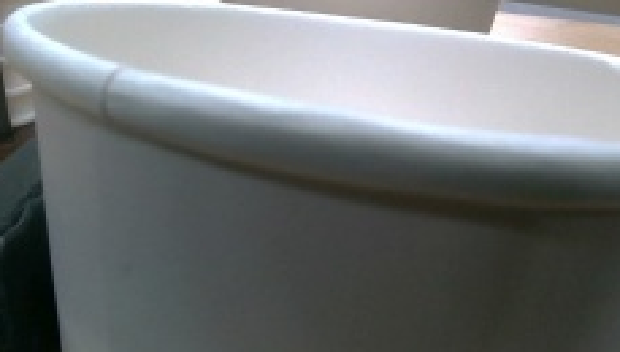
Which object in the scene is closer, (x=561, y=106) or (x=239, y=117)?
(x=239, y=117)

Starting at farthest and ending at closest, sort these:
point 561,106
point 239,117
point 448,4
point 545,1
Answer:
point 545,1, point 448,4, point 561,106, point 239,117

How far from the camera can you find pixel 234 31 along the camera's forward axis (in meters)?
0.105

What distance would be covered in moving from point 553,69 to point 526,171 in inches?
2.53

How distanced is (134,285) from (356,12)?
3.73 inches

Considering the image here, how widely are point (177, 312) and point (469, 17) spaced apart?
0.113m

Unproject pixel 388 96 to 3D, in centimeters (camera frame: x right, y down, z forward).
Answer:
(1.4, -1.5, 10.7)

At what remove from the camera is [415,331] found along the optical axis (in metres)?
0.051

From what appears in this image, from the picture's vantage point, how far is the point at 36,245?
7.2 cm

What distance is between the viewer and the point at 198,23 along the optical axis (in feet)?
0.332

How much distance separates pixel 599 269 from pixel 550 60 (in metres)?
0.060

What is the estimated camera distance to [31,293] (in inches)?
2.79

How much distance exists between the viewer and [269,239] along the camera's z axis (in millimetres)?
48

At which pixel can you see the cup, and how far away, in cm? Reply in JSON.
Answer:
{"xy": [374, 253], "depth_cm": 4.7}

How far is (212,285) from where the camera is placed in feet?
0.169

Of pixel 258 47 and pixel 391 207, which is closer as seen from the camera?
pixel 391 207

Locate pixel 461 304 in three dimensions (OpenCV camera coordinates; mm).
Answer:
(12, 10, 49)

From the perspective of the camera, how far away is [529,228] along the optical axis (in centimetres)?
4.5
